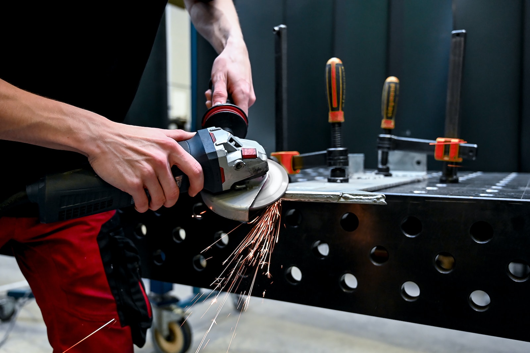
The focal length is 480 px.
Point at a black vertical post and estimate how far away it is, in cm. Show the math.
Pixel: (453, 99)
Endpoints: (448, 182), (460, 29)
Apparent size = √((460 - 448)² + (182 - 29)²) = 153 px
True size ≈ 30.3 cm
Distance = focal length · true size / apparent size = 480 · 30.3 / 153 = 95.1 cm
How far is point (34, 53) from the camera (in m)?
0.669
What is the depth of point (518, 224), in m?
0.585
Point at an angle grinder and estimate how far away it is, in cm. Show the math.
Pixel: (216, 158)
Endpoints: (0, 207), (282, 167)
Apparent size = √((282 - 0)² + (207 - 167)²) = 285 px
True size ≈ 37.3 cm
Distance = focal length · true size / apparent size = 480 · 37.3 / 285 = 62.8 cm
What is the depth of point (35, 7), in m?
0.649
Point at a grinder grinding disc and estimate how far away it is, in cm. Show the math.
Pixel: (249, 194)
Endpoints: (212, 210), (288, 177)
Apparent size = √((288 - 212)² + (210 - 177)²) = 83 px
True size ≈ 11.3 cm
Distance = focal length · true size / apparent size = 480 · 11.3 / 83 = 65.3 cm
